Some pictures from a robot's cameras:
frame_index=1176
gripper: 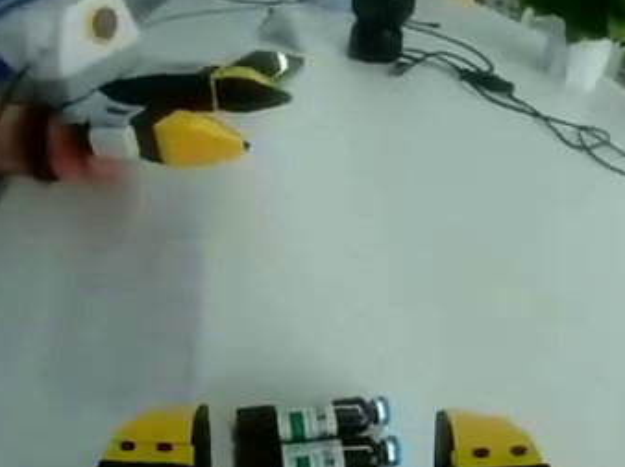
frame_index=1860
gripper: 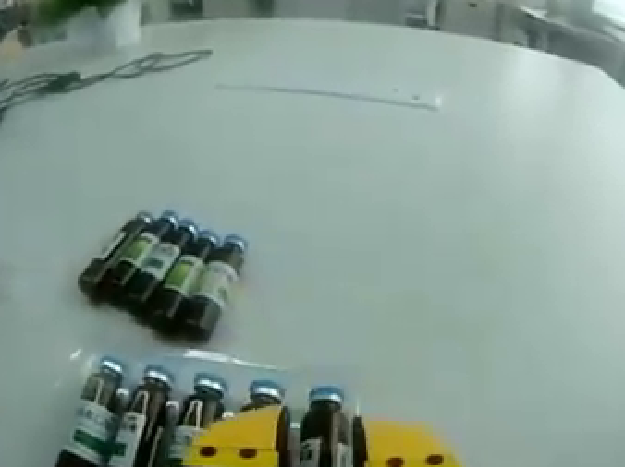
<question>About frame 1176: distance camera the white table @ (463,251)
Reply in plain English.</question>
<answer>I'd estimate 0.265 meters.</answer>
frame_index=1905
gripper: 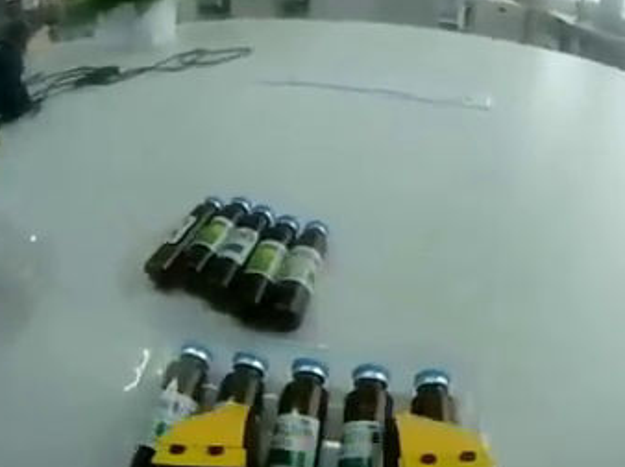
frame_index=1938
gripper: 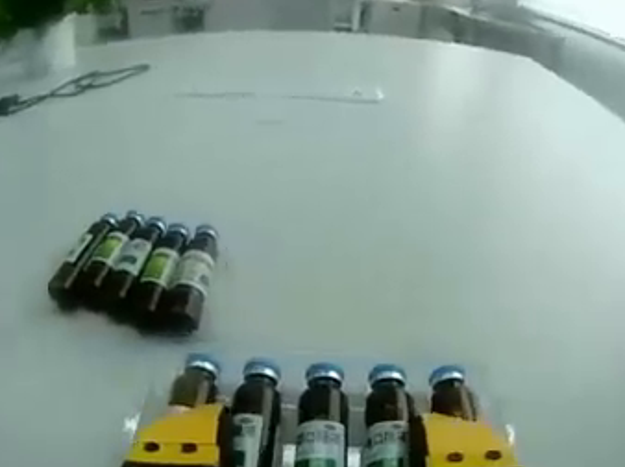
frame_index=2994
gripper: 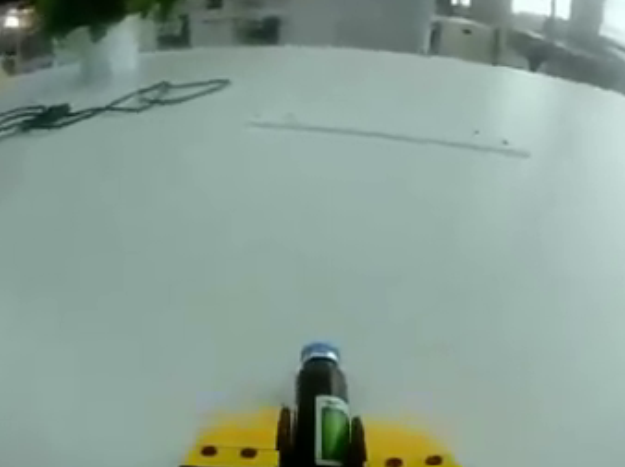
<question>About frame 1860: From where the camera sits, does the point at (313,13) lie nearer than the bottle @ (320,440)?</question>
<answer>No.</answer>
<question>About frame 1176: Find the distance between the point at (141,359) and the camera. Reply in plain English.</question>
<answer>0.187 meters or so.</answer>
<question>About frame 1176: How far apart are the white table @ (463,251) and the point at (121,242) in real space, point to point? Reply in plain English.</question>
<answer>Approximately 0.239 meters.</answer>
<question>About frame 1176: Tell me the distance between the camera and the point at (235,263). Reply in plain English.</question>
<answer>About 0.242 meters from the camera.</answer>
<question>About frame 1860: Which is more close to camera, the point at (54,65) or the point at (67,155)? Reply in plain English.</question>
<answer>Closer: the point at (67,155)</answer>
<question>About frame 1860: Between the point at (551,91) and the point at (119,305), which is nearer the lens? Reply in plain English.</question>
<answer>Should be the point at (119,305).</answer>
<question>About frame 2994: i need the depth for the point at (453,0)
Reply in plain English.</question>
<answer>Its depth is about 4.407 meters.</answer>
